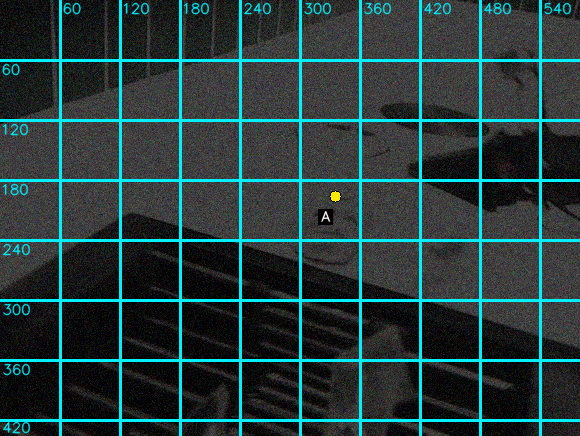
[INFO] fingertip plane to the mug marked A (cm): 37.9
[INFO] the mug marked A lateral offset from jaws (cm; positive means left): -0.8
